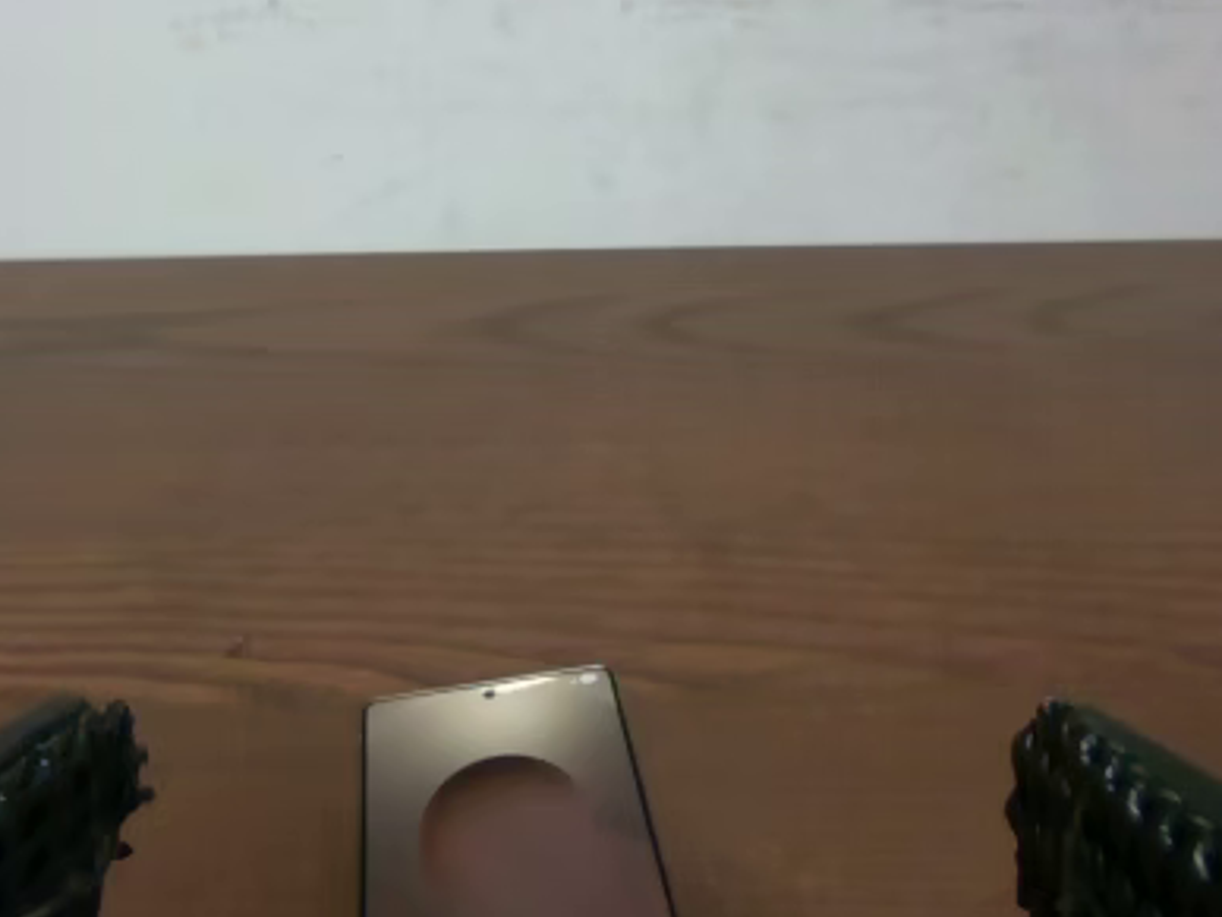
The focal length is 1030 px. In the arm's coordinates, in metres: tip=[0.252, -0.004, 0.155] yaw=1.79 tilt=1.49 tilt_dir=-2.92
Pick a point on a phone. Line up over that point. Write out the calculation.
Phone: pixel (511, 852)
Spot straight below the gripper: below the image
Error right in the image ~ -0.018 m
Error up in the image ~ 0.106 m
Image right, in the arm's axes = (cos(yaw), sin(yaw)) = (cos(1.79), sin(1.79)) = (-0.217, 0.976)
Image up, in the arm's axes = (-sin(yaw), cos(yaw)) = (-0.976, -0.217)
Move = error right * image right + error up * image up = -0.018 * (-0.217, 0.976) + 0.106 * (-0.976, -0.217) = (-0.100, -0.041) m
Goal = tip + move = (0.252, -0.004) + (-0.100, -0.041) = (0.152, -0.045) m
Distance to move = sqrt((-0.100)**2 + (-0.041)**2) = 0.108 m
Already lined up (within 0.02 m)? 0.108 >= 0.02, so no
